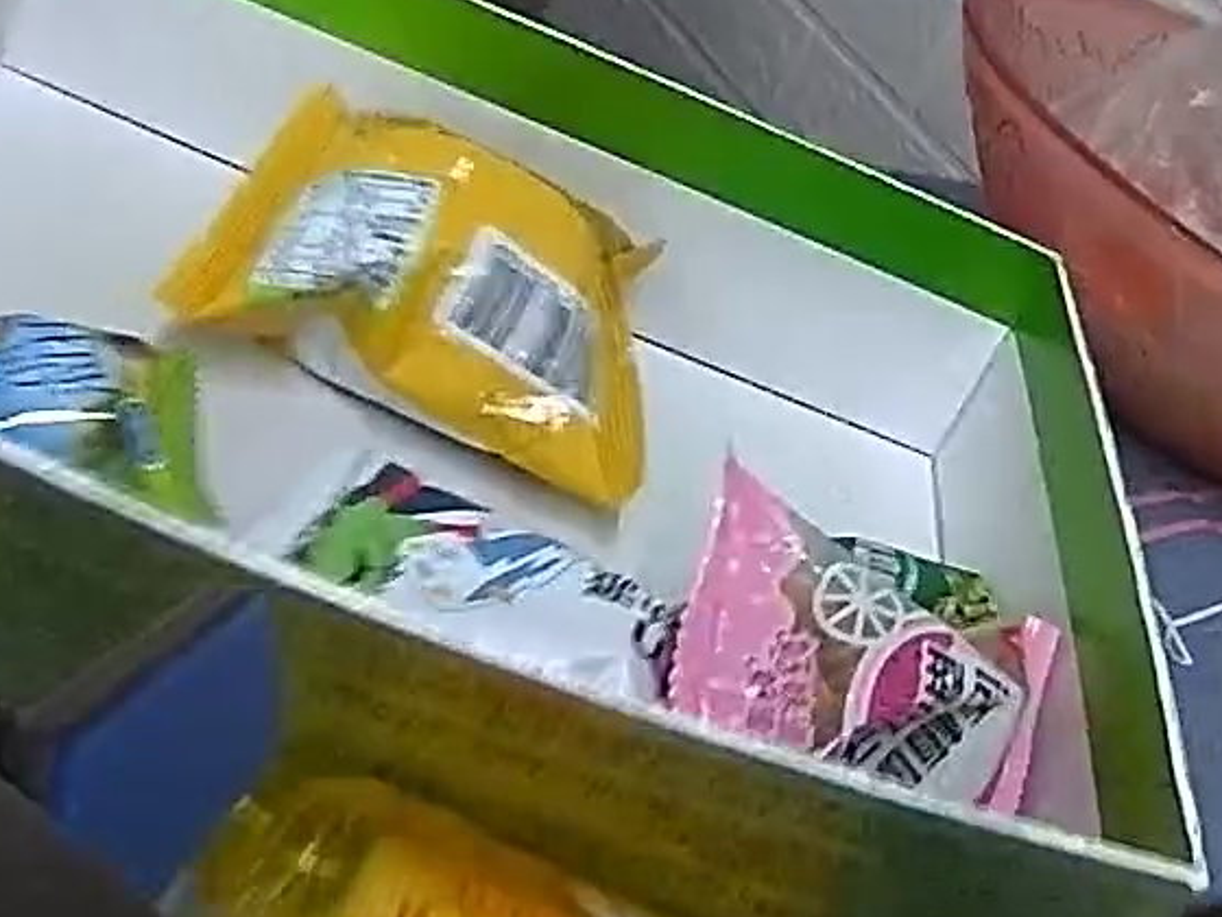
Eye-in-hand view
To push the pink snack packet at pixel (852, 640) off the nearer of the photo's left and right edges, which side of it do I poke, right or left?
left
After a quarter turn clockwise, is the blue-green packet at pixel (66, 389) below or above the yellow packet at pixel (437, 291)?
above
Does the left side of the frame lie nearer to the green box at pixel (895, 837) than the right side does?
no
